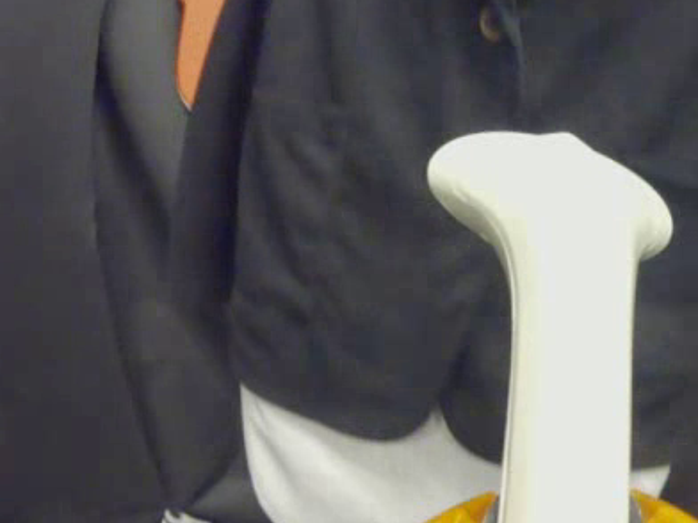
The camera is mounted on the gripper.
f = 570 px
Prompt: camera to the white shirt @ (342, 493) distance pls
a) 40.4cm
b) 350.0cm
c) 170.5cm
d) 83.0cm
Response: a) 40.4cm

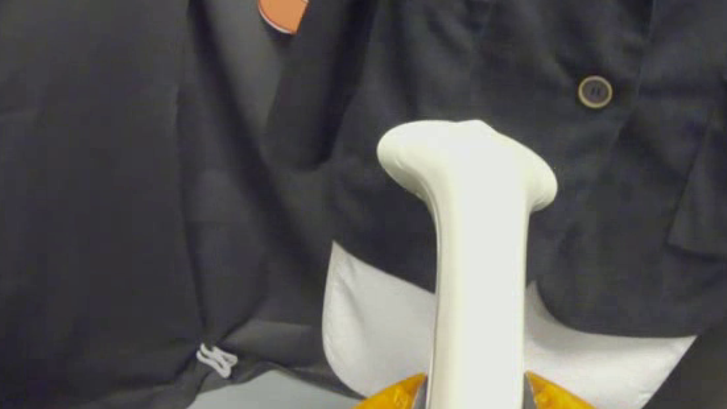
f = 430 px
Prompt: camera to the spot at (709, 273) distance pls
a) 241.3cm
b) 23.9cm
c) 51.6cm
d) 111.6cm
Response: b) 23.9cm

